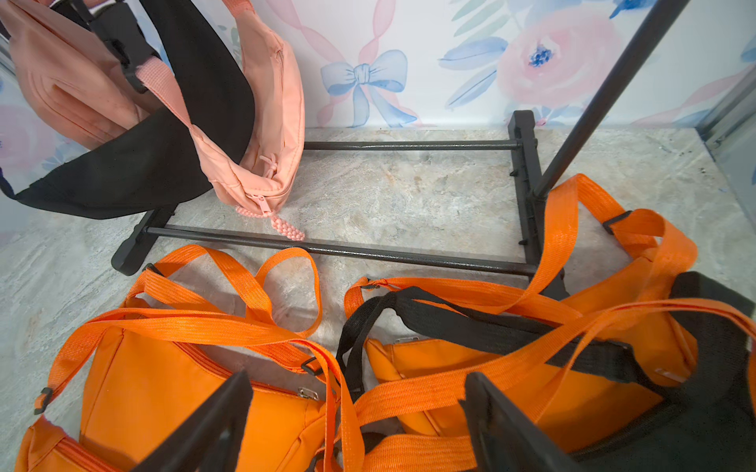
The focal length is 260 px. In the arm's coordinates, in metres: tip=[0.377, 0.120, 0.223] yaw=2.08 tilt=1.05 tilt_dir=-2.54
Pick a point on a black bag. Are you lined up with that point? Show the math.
Black bag: pixel (154, 155)
Spot straight below the gripper: (392, 409)
Offset right in the image ≈ -0.252 m
Offset up in the image ≈ 0.227 m
Image right, in the arm's axes = (cos(yaw), sin(yaw)) = (cos(2.08), sin(2.08)) = (-0.487, 0.873)
Image up, in the arm's axes = (-sin(yaw), cos(yaw)) = (-0.873, -0.487)
Move = offset right × image right + offset up × image up = -0.252 × (-0.487, 0.873) + 0.227 × (-0.873, -0.487) = (-0.075, -0.331) m
Goal = tip + move = (0.377, 0.120) + (-0.075, -0.331) = (0.302, -0.211) m
Length of the move = √((-0.075)² + (-0.331)²) = 0.339 m
Lined up (within 0.02 m)? 0.339 ≥ 0.02, so no
